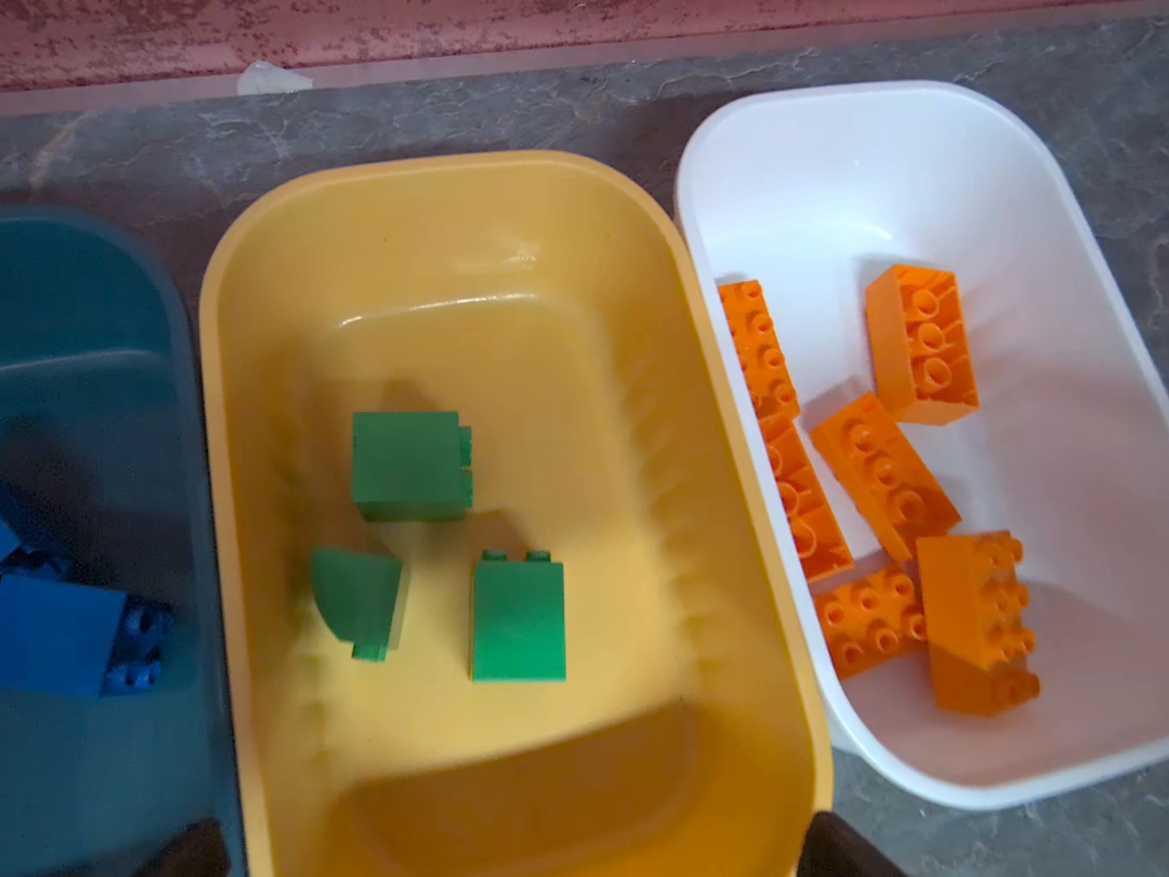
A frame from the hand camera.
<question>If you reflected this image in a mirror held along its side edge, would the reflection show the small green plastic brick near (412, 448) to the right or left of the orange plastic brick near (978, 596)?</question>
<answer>right</answer>
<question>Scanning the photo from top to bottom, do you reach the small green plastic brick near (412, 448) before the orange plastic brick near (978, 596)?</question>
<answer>yes</answer>
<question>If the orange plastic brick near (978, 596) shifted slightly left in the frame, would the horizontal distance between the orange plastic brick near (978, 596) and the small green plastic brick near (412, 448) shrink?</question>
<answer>yes</answer>
